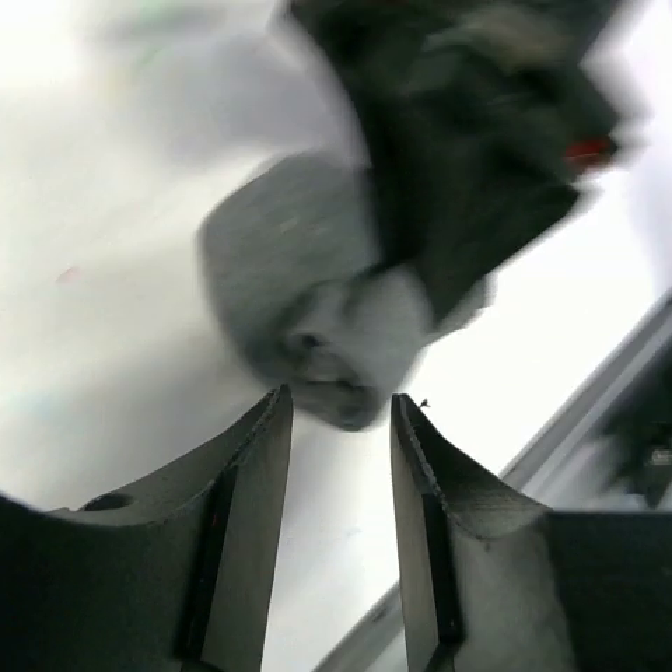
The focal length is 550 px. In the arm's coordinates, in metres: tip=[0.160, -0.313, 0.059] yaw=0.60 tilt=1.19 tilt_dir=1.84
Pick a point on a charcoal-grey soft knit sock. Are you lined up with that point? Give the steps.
Charcoal-grey soft knit sock: pixel (331, 328)
Where the gripper would land if lowered straight down: (245, 411)
Error right in the image ≈ 0.013 m
Error up in the image ≈ 0.026 m
Image right, in the arm's axes = (cos(yaw), sin(yaw)) = (cos(0.60), sin(0.60)) = (0.825, 0.565)
Image up, in the arm's axes = (-sin(yaw), cos(yaw)) = (-0.565, 0.825)
Move = error right · image right + error up · image up = 0.013 · (0.825, 0.565) + 0.026 · (-0.565, 0.825) = (-0.004, 0.029) m
Goal = tip + move = (0.160, -0.313) + (-0.004, 0.029) = (0.156, -0.284) m
Distance to move = √((-0.004)² + 0.029²) = 0.029 m
Lined up (within 0.02 m)? 0.029 ≥ 0.02, so no
